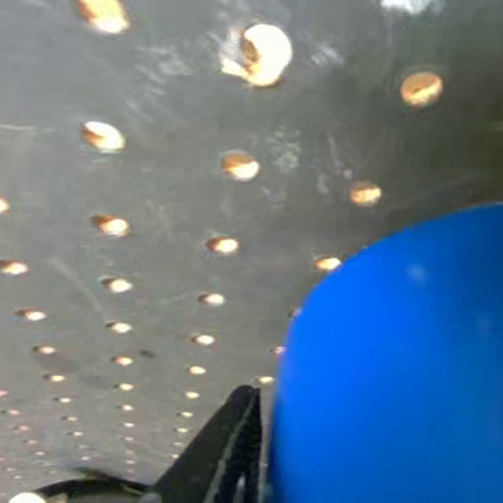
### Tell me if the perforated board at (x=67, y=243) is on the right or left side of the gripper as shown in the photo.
Left

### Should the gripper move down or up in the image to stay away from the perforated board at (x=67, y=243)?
Down

